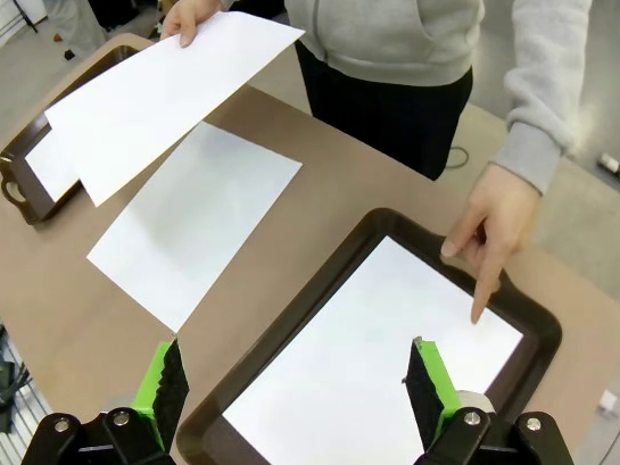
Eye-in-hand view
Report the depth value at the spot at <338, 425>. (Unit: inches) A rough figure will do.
16 inches

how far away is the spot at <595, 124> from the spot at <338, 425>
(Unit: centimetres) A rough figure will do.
196 centimetres

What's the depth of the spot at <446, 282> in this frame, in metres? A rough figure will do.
0.48 metres

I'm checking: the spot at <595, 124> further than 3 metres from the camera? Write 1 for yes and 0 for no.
0

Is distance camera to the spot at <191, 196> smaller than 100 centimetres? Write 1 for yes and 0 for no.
1

